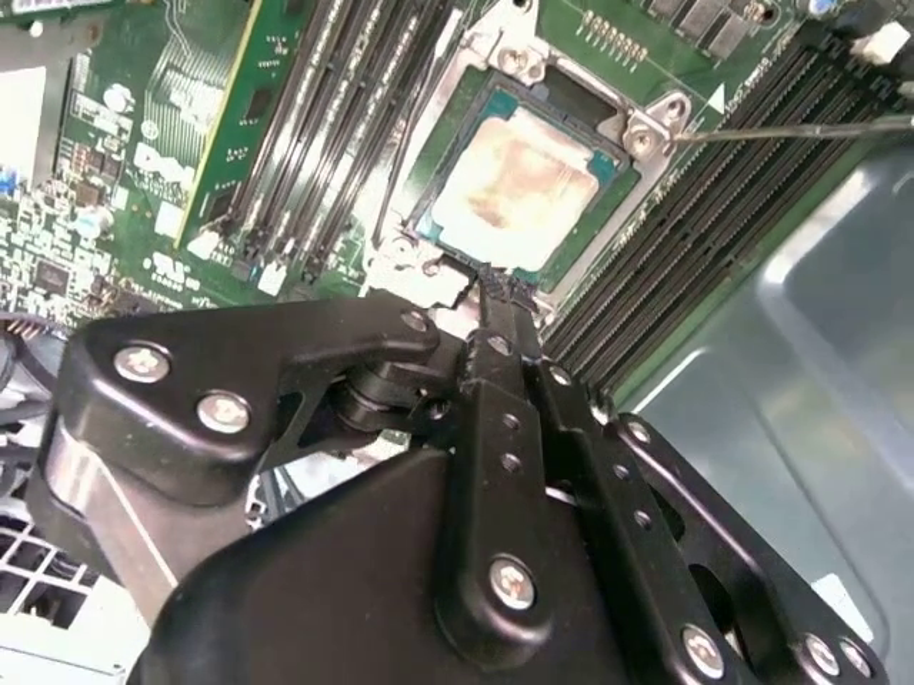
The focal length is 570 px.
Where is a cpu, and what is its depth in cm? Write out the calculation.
Position in the image: (517, 194)
Endpoints: (475, 256), (557, 129)
Size in pixels = sqrt((557 - 475)^2 + (256 - 129)^2) = 151 px
Real size: about 4.8 cm
Distance = focal length * real size / size in pixels = 570 * 4.8 / 151 = 18.1 cm
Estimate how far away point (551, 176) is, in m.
0.18
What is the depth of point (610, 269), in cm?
20.1
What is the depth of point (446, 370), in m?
0.12
